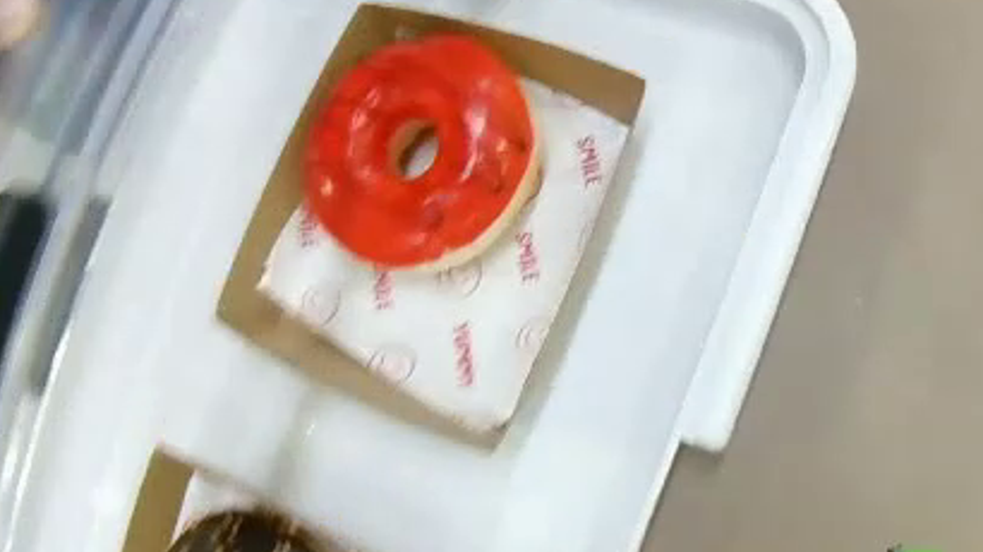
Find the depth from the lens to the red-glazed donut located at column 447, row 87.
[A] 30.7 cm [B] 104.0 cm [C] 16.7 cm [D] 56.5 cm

[A] 30.7 cm

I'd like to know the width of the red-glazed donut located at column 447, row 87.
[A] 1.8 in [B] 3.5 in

[B] 3.5 in

